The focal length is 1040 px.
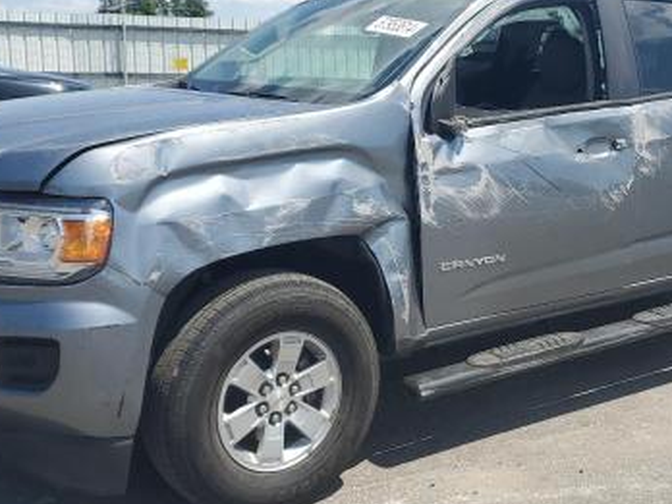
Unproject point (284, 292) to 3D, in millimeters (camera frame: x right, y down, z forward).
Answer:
(-176, 141, 3634)

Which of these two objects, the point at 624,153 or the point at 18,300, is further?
the point at 624,153

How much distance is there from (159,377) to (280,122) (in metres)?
0.98

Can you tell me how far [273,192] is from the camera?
3642 millimetres

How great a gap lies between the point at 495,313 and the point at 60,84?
874 centimetres

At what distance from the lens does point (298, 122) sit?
373cm

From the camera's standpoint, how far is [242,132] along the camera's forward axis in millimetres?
3595

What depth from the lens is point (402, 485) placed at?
407cm

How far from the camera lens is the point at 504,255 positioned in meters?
4.26

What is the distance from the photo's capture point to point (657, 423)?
4.71 metres

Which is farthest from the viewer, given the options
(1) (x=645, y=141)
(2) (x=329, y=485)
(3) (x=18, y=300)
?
(1) (x=645, y=141)

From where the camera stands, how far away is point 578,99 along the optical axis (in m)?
4.64

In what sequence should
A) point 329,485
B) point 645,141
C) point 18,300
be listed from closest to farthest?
point 18,300
point 329,485
point 645,141

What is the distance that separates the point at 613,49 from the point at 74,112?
243cm

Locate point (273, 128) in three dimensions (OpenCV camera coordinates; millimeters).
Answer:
(-218, -433, 3671)

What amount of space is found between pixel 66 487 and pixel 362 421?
42.4 inches

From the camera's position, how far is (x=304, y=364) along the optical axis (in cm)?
383

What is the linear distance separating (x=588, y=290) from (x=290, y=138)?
1746 millimetres

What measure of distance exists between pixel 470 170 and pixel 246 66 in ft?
4.22

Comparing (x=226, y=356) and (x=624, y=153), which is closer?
(x=226, y=356)

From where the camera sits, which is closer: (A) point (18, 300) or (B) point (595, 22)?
(A) point (18, 300)

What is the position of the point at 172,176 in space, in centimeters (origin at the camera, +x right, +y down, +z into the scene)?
(-53, -25, 345)

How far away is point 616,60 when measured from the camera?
475 centimetres
